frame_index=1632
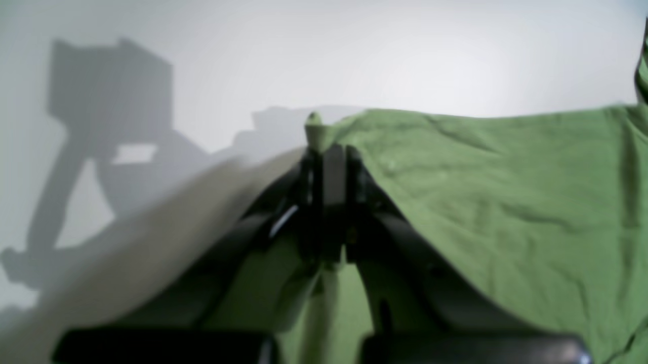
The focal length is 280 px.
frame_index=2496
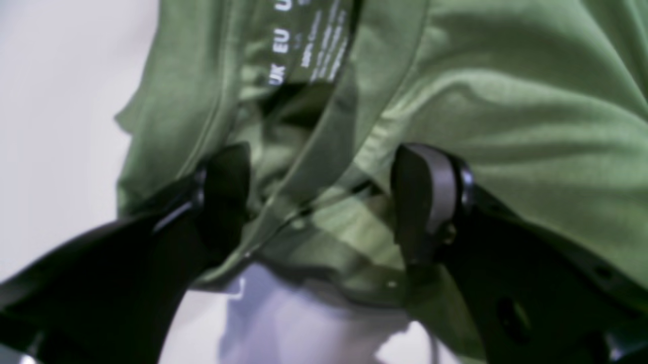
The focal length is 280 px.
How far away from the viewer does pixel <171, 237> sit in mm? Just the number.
69
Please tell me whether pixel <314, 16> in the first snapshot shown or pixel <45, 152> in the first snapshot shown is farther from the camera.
pixel <314, 16> in the first snapshot shown
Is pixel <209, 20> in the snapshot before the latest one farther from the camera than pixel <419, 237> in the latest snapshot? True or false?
True.
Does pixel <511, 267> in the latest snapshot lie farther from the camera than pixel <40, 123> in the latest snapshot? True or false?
False.
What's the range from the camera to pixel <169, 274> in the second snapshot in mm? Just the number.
70
